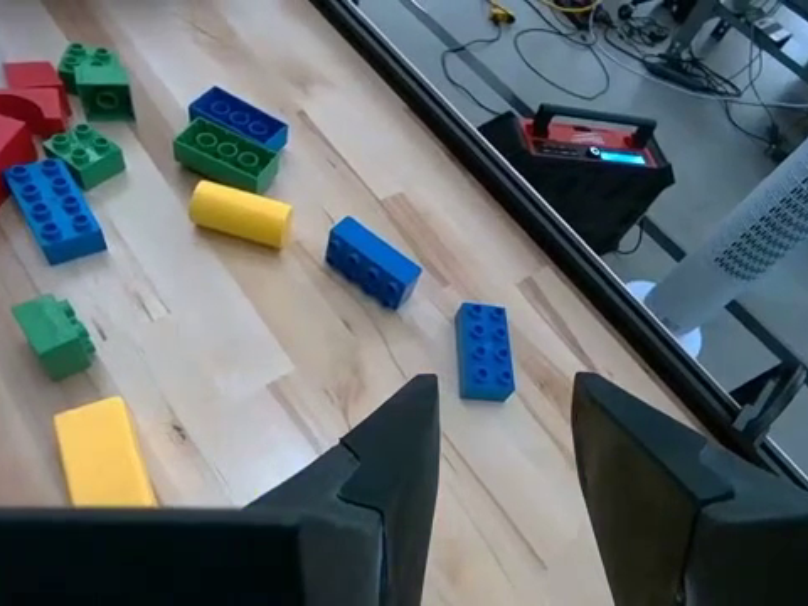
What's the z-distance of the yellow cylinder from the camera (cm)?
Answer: It's about 35.6 cm away.
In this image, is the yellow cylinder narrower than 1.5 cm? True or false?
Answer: False
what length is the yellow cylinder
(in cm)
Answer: It comes to about 6.4 cm.
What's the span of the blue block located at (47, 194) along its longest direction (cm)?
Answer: Best guess, 6.6 cm.
